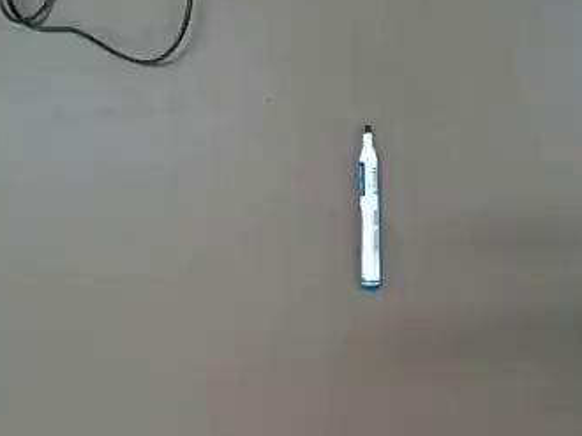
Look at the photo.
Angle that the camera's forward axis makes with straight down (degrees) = 5 degrees
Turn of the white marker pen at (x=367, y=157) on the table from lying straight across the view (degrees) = 89 degrees
